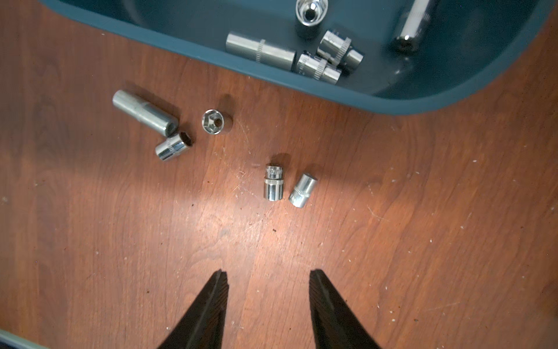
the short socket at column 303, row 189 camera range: 149 millimetres
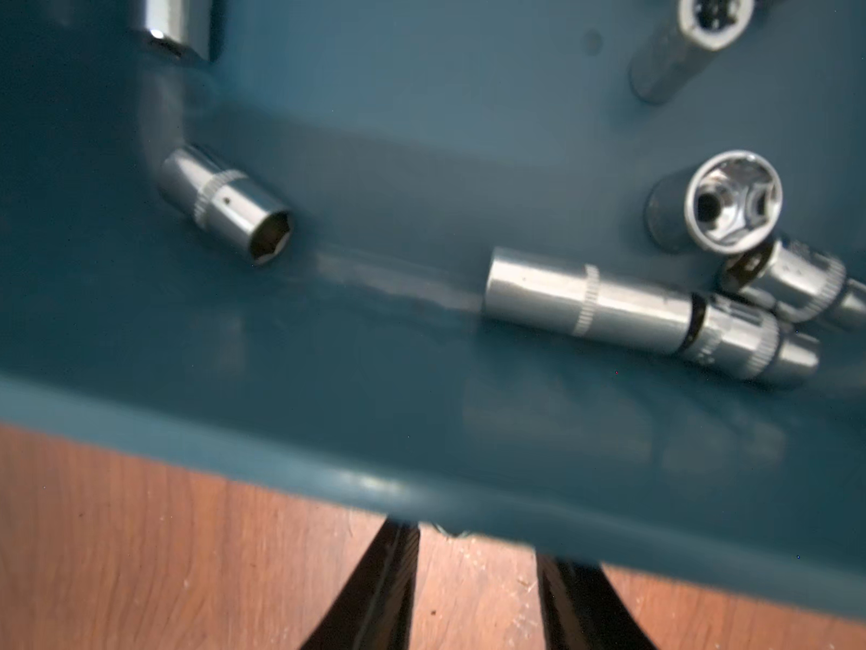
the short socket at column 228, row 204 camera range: 90 millimetres
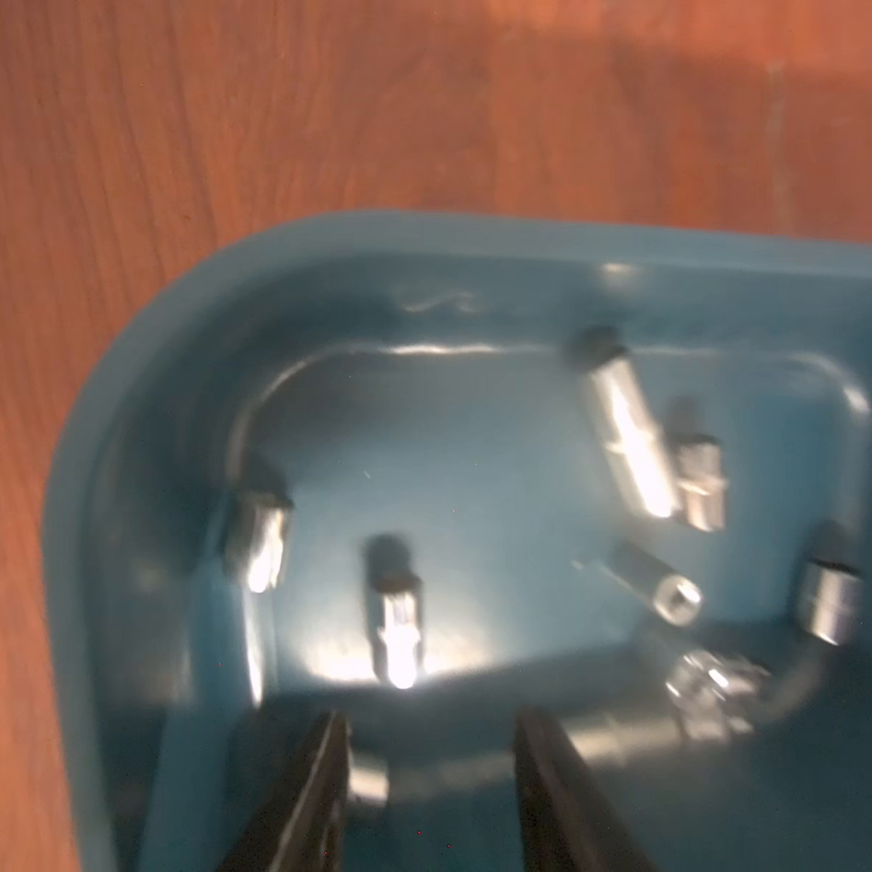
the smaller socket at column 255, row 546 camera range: 127 millimetres
